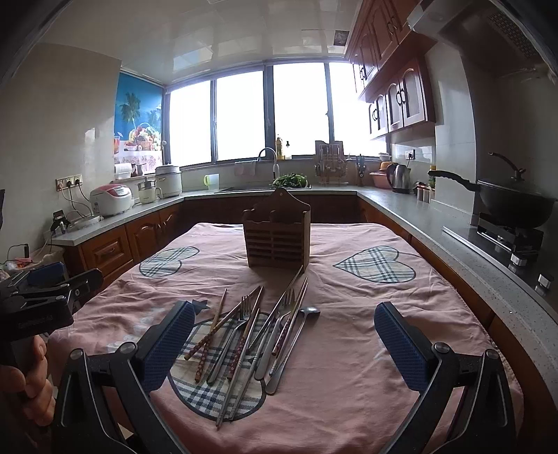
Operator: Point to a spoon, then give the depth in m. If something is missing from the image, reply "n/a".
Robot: x=308, y=311, 0.334 m
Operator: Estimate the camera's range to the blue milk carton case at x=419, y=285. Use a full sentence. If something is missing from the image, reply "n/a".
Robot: n/a
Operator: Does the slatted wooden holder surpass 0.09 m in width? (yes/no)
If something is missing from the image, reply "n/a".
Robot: yes
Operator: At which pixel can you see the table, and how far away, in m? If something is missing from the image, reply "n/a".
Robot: x=366, y=350, 0.249 m
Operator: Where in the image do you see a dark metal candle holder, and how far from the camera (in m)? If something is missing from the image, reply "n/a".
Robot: n/a
